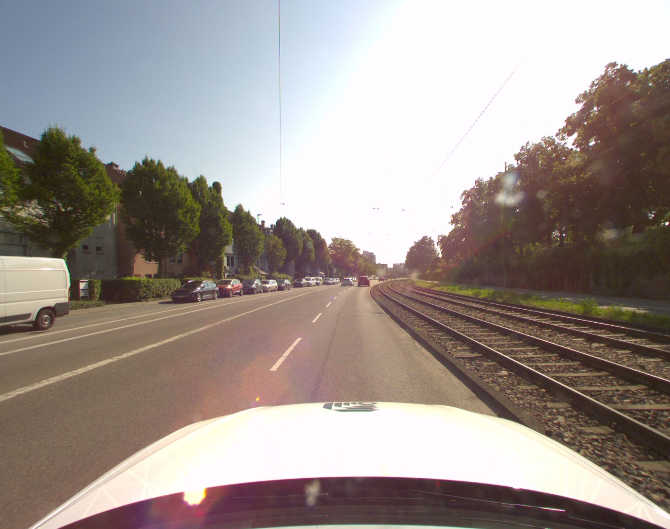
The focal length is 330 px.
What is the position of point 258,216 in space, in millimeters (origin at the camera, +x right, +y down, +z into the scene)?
(-10308, -6297, 45228)

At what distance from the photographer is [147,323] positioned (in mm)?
12153

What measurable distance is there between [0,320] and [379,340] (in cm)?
1140

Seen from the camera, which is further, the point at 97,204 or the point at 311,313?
the point at 97,204

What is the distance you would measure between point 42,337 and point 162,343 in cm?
512

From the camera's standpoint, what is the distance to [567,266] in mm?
21745

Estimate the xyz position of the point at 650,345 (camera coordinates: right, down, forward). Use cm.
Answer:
(608, 155, 610)

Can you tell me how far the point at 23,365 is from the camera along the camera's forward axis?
6204 mm

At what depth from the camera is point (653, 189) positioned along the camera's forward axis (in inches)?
814

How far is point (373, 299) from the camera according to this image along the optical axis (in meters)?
22.0

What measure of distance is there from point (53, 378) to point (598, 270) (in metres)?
23.9

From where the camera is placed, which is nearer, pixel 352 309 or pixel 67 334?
pixel 67 334

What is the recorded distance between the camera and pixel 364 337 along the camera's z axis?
8275mm

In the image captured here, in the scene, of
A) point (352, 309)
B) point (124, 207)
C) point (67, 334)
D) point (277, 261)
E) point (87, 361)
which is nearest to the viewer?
point (87, 361)

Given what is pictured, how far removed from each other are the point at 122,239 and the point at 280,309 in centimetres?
2290

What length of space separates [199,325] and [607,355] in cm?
1070

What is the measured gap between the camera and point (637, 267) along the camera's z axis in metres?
15.6

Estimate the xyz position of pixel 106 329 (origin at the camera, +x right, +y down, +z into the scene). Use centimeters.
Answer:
(-740, 211, 1088)

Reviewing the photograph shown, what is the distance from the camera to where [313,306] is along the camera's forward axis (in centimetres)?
1706

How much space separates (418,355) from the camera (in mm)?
6272

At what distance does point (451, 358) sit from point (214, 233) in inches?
1180

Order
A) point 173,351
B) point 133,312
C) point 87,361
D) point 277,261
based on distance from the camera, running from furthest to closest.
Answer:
point 277,261
point 133,312
point 173,351
point 87,361

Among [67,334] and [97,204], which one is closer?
[67,334]
